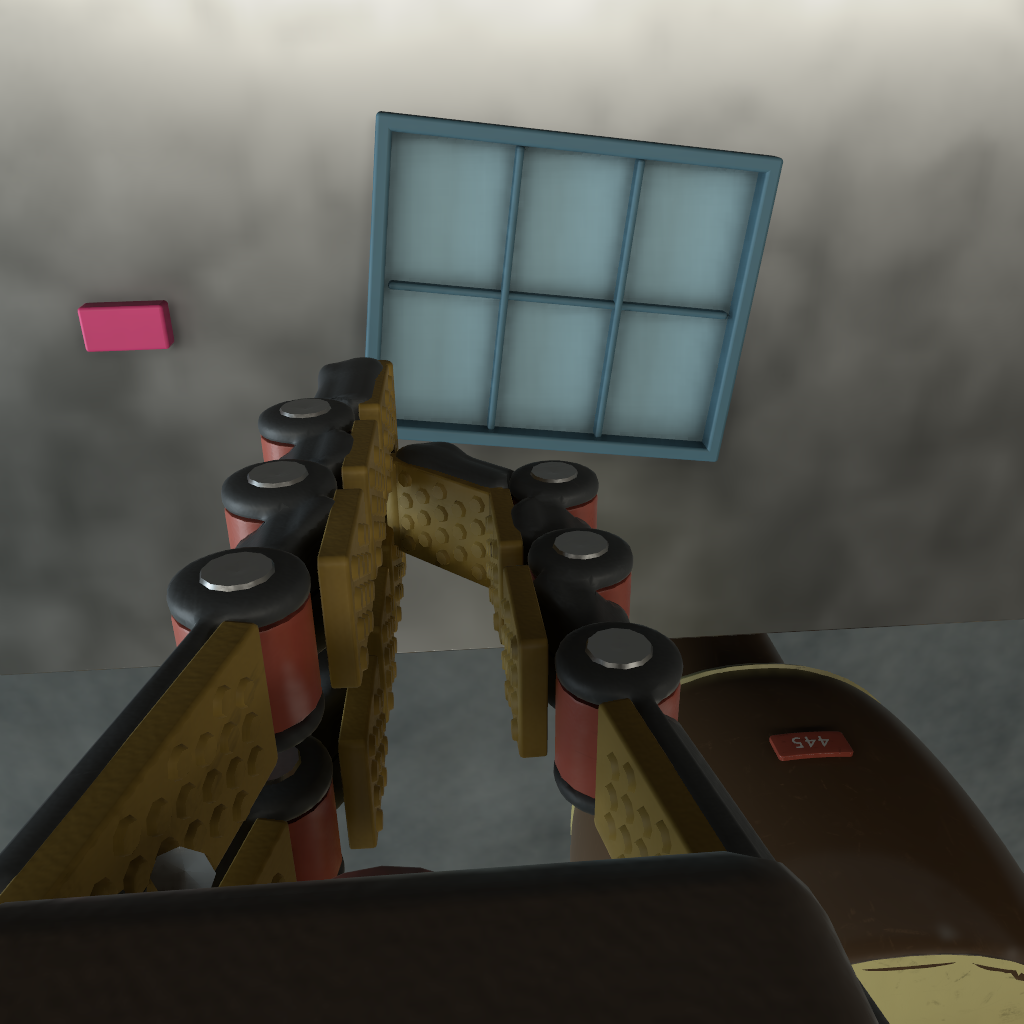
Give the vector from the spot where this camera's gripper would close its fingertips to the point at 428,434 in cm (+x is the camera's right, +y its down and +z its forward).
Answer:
(-3.2, -4.2, 35.8)

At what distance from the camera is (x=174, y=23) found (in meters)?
0.452

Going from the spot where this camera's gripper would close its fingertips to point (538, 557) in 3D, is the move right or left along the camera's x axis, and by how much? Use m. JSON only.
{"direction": "right", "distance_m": 0.019}

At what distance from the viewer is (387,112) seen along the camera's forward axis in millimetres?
458

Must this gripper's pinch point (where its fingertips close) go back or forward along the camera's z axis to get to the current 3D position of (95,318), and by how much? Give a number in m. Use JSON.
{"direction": "forward", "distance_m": 0.327}

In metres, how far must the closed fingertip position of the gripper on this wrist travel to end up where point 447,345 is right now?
0.363

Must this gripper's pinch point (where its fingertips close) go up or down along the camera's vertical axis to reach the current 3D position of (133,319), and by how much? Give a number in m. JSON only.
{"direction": "up", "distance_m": 0.101}

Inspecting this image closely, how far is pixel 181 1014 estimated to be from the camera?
0.091ft

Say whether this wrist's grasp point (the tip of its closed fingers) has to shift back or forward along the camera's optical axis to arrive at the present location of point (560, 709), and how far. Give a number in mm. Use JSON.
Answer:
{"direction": "back", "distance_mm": 58}

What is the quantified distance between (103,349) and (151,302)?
0.119 feet

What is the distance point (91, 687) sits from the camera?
6.219 ft

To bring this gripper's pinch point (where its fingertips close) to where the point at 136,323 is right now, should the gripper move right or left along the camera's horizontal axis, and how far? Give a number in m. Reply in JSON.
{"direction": "left", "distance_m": 0.184}

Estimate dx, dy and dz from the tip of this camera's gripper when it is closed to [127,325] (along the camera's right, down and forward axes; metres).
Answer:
(-0.189, -0.098, 0.330)

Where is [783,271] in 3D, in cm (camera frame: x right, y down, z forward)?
(15.3, -13.5, 52.9)

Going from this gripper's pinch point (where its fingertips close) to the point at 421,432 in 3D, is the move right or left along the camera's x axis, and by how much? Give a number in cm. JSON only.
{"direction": "left", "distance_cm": 3.6}

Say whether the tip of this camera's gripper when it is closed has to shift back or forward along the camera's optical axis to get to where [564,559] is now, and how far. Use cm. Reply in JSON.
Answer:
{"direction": "back", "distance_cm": 3.9}

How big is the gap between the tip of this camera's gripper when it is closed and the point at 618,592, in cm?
5.0

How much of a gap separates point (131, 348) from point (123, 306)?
2.2cm

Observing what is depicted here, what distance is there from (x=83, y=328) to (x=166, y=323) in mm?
42

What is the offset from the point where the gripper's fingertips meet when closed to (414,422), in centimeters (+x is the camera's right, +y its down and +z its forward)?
(-4.0, -5.0, 36.3)
